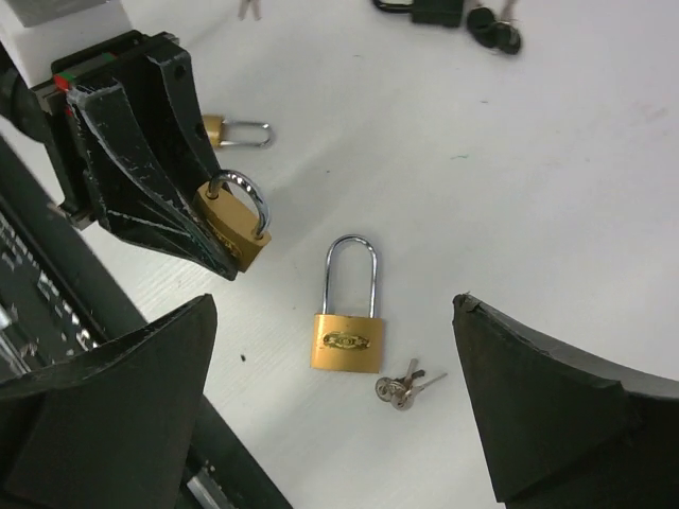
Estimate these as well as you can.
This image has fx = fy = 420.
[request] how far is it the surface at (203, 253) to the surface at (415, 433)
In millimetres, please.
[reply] ~226 millimetres
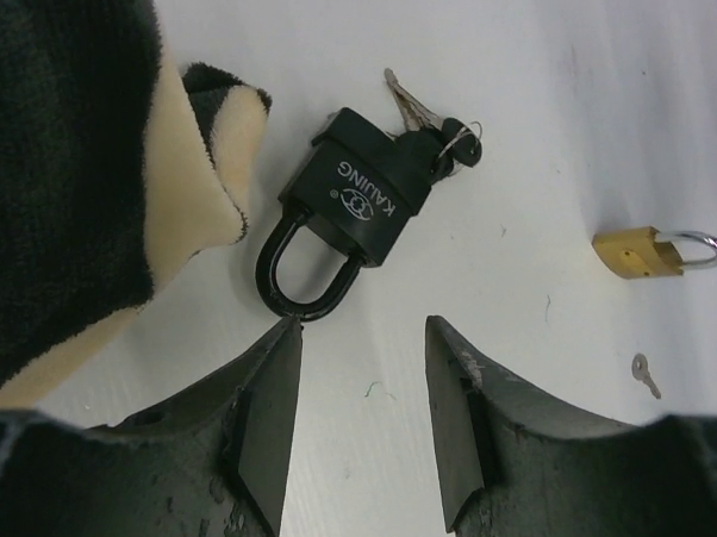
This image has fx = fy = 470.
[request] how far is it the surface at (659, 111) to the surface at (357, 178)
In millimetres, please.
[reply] ~333 millimetres
